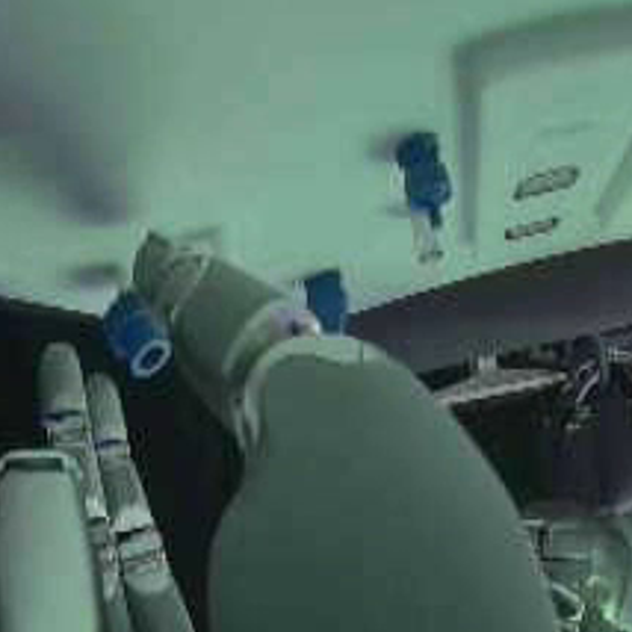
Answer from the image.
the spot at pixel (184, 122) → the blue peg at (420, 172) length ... 0.066 m
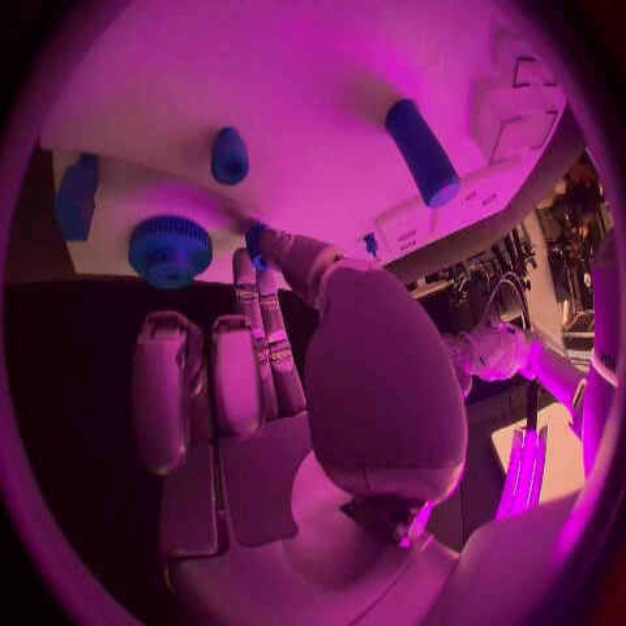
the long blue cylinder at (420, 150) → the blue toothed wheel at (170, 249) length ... 0.137 m
